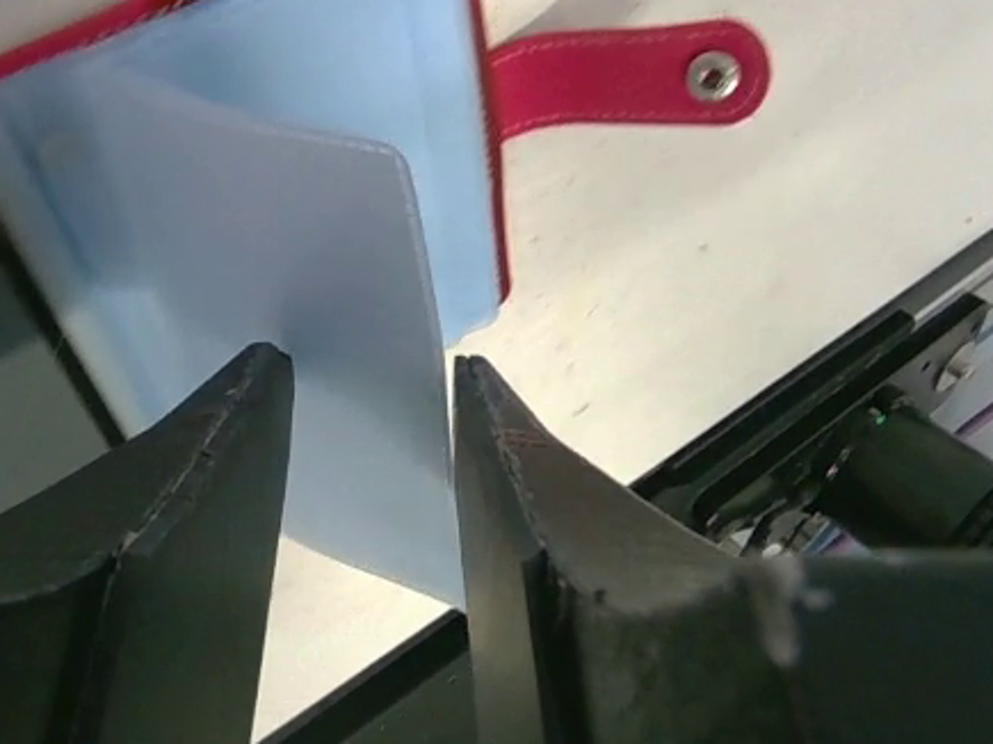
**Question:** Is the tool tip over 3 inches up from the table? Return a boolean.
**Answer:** False.

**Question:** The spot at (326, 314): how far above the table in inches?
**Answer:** 1.6 inches.

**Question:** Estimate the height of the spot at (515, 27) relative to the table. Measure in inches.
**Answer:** 0.0 inches.

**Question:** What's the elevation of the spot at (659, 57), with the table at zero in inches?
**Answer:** 0.9 inches.

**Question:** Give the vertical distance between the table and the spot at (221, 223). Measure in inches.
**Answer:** 0.9 inches.

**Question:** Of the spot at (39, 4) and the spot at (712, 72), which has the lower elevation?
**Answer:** The spot at (39, 4).

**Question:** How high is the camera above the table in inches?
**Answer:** 5.3 inches.

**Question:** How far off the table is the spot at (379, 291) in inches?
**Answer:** 1.9 inches.

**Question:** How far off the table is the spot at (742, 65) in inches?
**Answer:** 1.3 inches.

